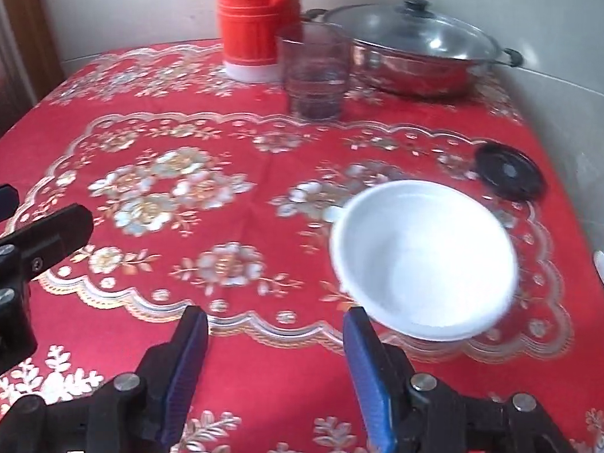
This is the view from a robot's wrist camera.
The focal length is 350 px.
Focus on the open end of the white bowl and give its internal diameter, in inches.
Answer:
about 4.7 inches
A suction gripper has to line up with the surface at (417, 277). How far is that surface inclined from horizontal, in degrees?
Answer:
about 4°
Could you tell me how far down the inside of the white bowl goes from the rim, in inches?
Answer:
about 1.7 inches
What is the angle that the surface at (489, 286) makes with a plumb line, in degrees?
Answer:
about 26°
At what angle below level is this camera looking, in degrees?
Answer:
about 49°
